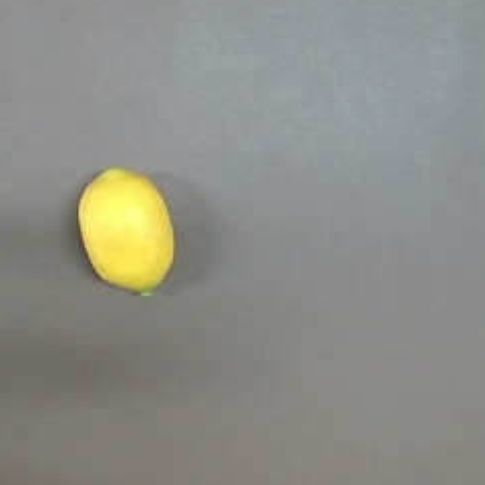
Based on the image, is the lemon more than 10 centimetres across? No
If we moved the lemon instead of the camera, which way sideways would it need to go to be horizontally centred in the photo? right
